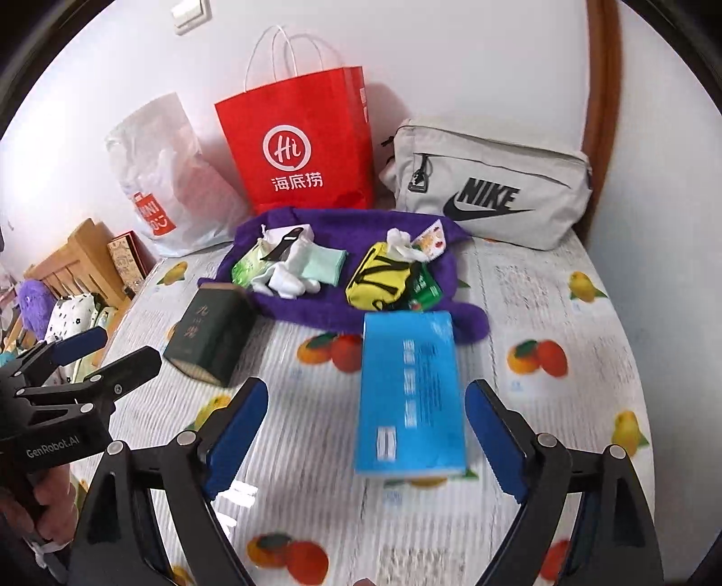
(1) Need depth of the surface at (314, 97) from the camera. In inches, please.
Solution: 12.3
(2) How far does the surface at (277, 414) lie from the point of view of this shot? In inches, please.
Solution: 10.9
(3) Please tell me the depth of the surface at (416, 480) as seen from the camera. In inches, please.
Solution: 8.6
